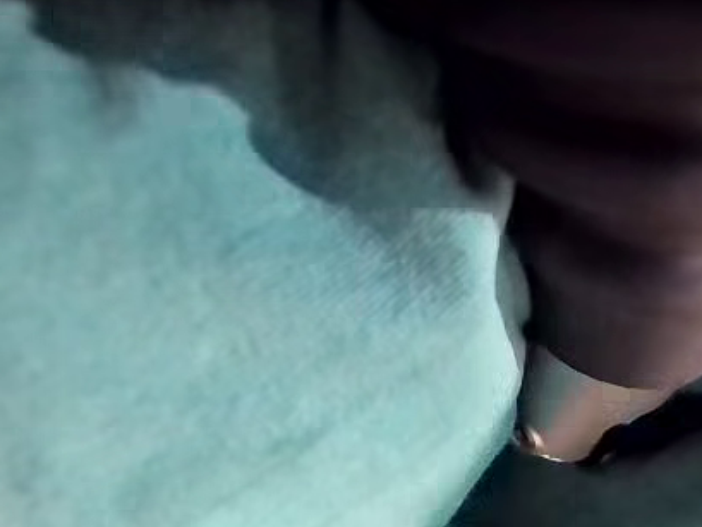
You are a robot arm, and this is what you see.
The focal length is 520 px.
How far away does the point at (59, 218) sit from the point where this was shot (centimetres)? The depth is 7.7 centimetres.
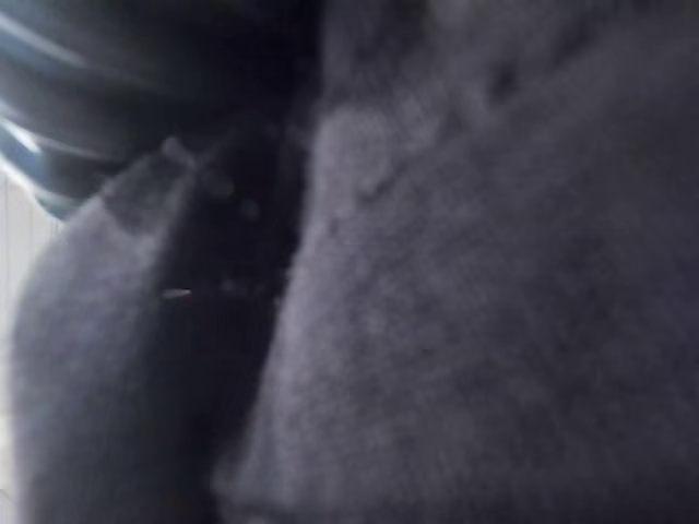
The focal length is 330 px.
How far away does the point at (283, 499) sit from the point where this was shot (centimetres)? The depth is 4.2 centimetres.
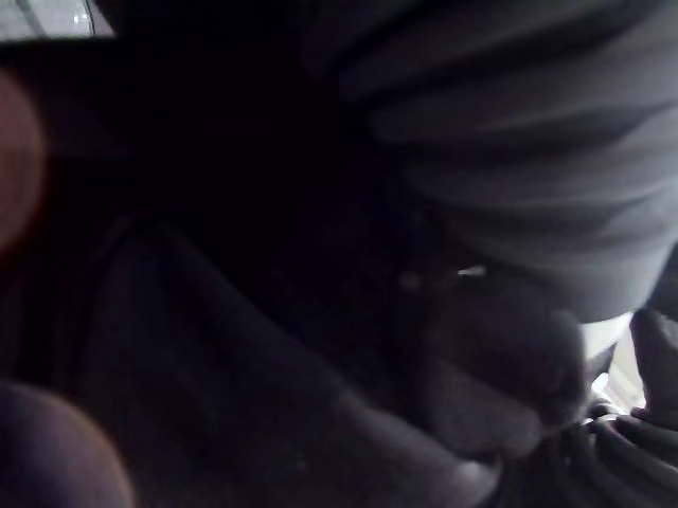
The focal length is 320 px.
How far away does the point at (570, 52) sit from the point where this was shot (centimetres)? The depth is 7.5 centimetres.
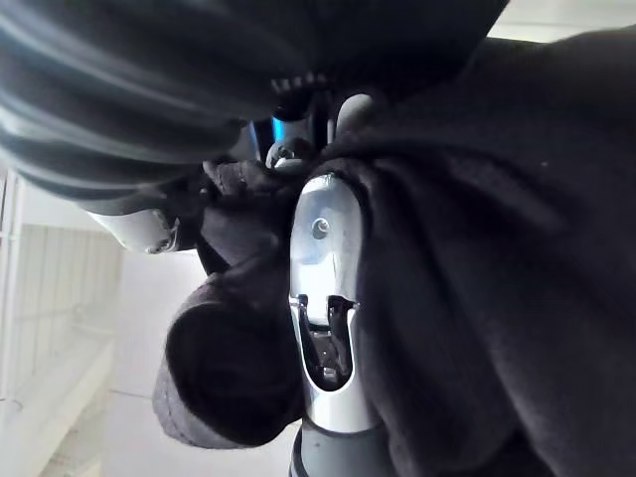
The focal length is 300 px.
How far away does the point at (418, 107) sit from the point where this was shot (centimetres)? The depth is 6.1 centimetres.
